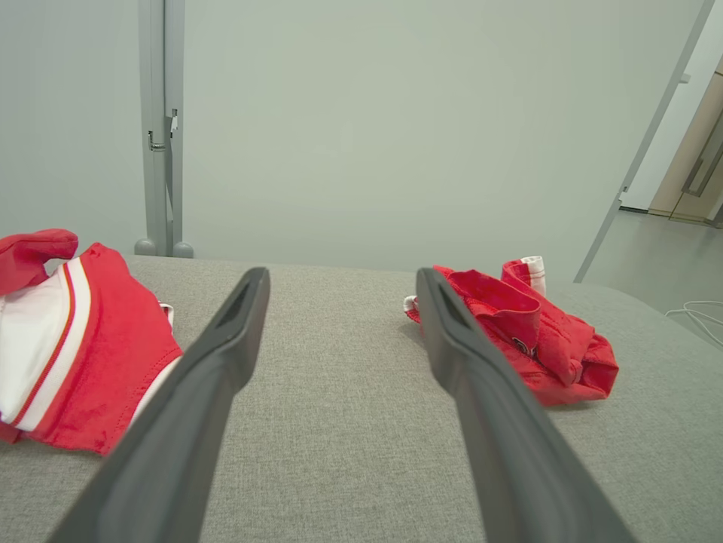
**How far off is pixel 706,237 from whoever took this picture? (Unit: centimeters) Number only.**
294.0

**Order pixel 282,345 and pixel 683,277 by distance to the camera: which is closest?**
pixel 282,345

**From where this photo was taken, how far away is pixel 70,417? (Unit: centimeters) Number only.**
19.1

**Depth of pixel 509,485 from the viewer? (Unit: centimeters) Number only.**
5.8

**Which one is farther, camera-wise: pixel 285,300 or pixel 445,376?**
pixel 285,300

